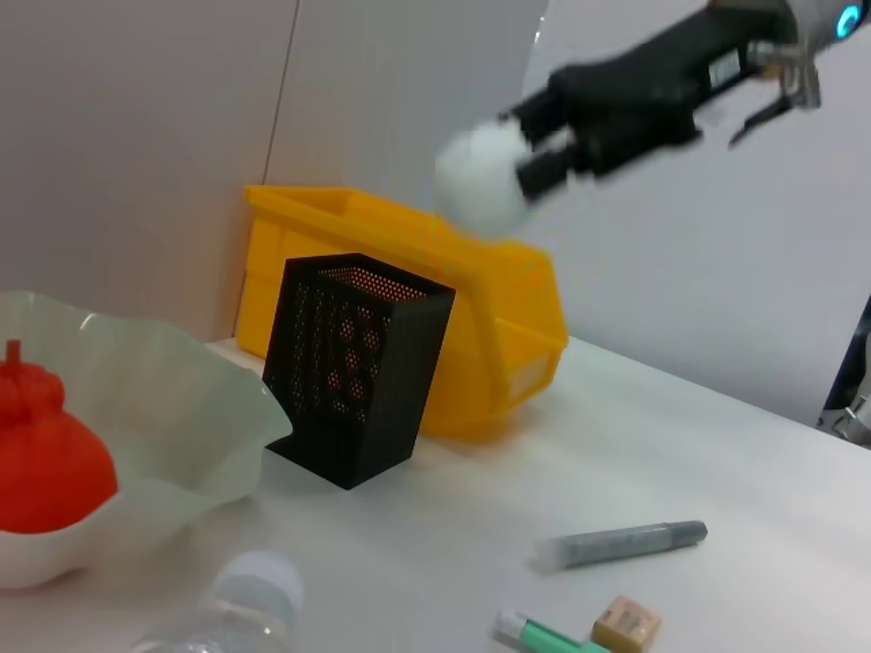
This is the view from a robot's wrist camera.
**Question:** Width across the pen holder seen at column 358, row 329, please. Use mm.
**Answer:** ~96 millimetres

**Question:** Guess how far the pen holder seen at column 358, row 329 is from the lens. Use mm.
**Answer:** ~431 millimetres

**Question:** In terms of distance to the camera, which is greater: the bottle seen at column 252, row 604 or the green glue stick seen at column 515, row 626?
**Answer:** the green glue stick

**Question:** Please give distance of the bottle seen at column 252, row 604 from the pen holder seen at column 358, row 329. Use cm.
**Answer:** ~18 centimetres

